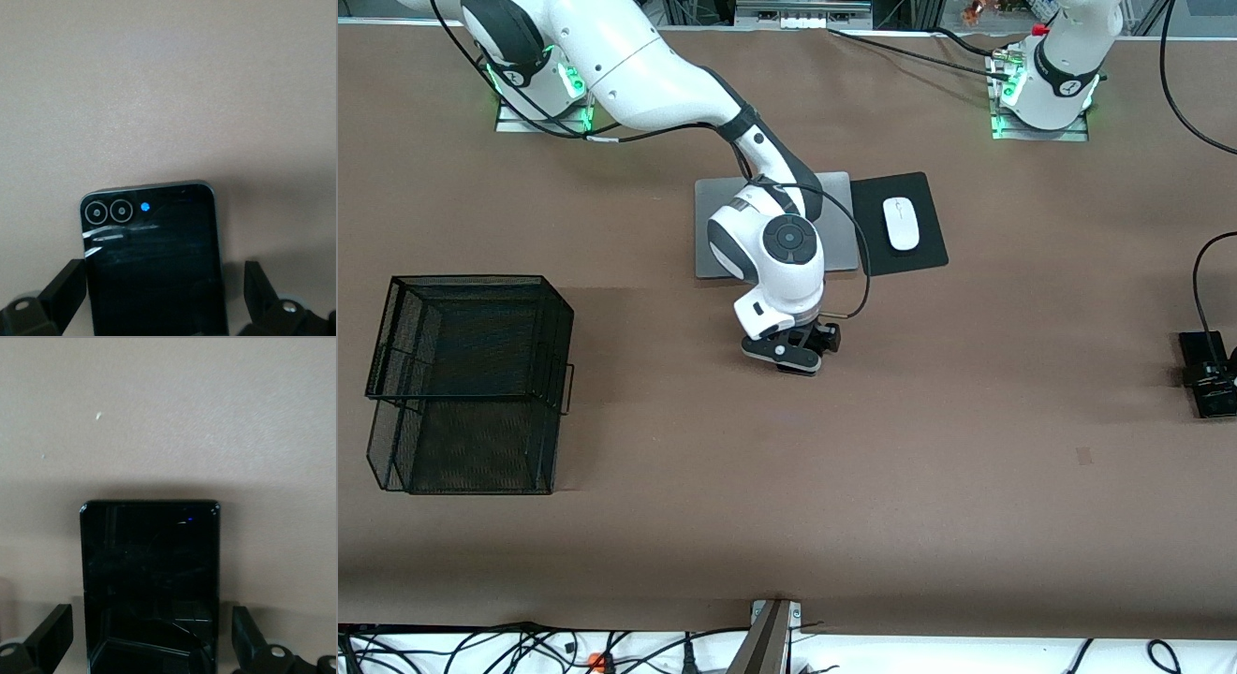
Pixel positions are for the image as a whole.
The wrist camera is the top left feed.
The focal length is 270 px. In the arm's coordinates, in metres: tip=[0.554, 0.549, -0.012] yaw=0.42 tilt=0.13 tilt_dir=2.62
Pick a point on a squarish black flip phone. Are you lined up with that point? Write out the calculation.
Squarish black flip phone: at (152, 259)
Where the gripper would land: (167, 267)
Error right in the image ≈ -0.003 m
Error up in the image ≈ 0.015 m
Image right, in the arm's axes = (cos(yaw), sin(yaw)) = (cos(0.42), sin(0.42)) = (0.913, 0.408)
Image up, in the arm's axes = (-sin(yaw), cos(yaw)) = (-0.408, 0.913)
Move = error right × image right + error up × image up = -0.003 × (0.913, 0.408) + 0.015 × (-0.408, 0.913) = (-0.009, 0.012) m
New position = tip + move = (0.554, 0.549) + (-0.009, 0.012) = (0.545, 0.561) m
Length of the move = √((-0.009)² + 0.012²) = 0.015 m
Lined up (within 0.02 m)? 0.015 < 0.02, so yes
